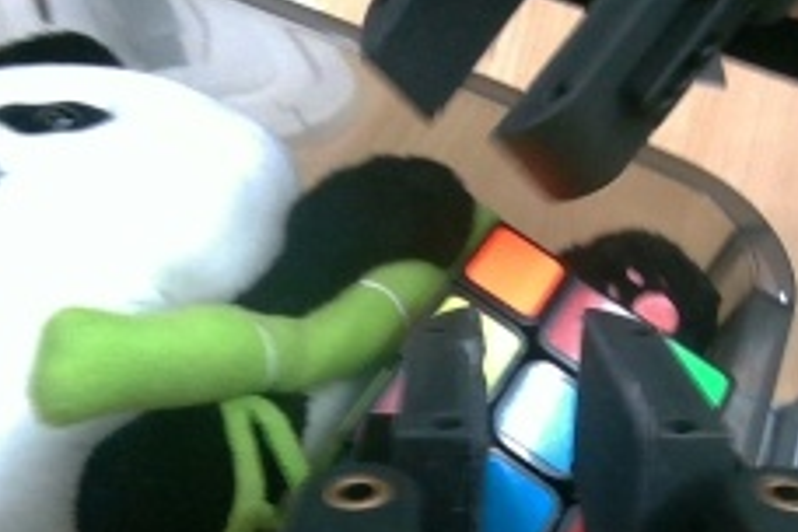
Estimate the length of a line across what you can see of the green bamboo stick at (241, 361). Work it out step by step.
Real size ≈ 1.7 cm
Edges: (234, 306), (247, 396)
Apparent size = √((247 − 234)² + (396 − 306)²) = 91 px
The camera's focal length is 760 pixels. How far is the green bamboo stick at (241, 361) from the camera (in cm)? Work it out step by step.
Depth = focal length × real size / apparent size = 760 × 1.7 / 91 = 14.2 cm
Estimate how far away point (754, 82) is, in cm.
44.6
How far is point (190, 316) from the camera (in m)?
0.140
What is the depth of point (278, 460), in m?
0.146
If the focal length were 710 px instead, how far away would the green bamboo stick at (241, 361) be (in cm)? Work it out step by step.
Depth = focal length × real size / apparent size = 710 × 1.7 / 91 = 13.3 cm
